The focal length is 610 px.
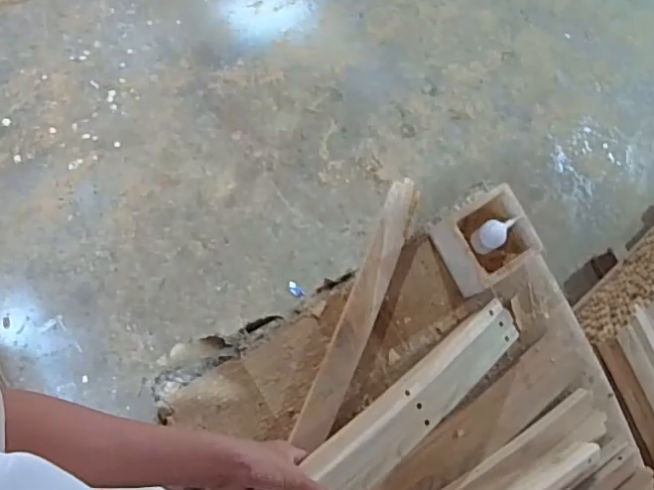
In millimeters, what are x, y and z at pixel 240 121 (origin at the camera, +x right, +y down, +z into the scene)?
(-226, -331, 1601)

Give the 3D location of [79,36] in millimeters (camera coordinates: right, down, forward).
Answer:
(-685, -605, 1563)

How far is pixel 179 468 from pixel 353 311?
1.107ft

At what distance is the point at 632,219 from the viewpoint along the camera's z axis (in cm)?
183.5

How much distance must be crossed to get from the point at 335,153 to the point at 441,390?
1.059 meters

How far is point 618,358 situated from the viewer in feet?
3.916

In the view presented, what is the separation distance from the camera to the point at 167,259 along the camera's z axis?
4.769ft

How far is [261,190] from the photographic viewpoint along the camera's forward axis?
1.576m

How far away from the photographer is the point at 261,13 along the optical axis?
1725 millimetres

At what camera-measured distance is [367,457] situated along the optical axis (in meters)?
0.594

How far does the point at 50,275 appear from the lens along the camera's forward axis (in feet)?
4.532

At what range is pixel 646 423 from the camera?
1213 millimetres

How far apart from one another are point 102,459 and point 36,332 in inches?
41.10

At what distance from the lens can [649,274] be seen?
1332 mm

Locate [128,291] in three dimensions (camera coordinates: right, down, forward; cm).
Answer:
(-48.0, 11.4, 141.9)
